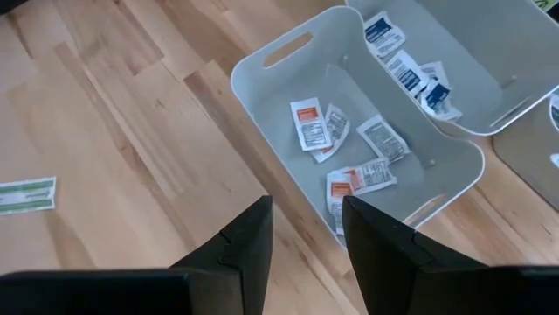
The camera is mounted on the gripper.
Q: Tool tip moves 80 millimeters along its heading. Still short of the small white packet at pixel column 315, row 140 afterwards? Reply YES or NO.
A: YES
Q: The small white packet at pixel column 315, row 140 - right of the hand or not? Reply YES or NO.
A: YES
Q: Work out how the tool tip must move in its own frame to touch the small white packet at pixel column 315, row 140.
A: right by 22 millimeters / down by 33 millimeters / forward by 193 millimeters
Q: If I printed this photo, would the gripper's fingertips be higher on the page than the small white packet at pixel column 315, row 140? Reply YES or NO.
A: NO
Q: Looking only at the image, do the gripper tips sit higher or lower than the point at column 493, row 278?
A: higher
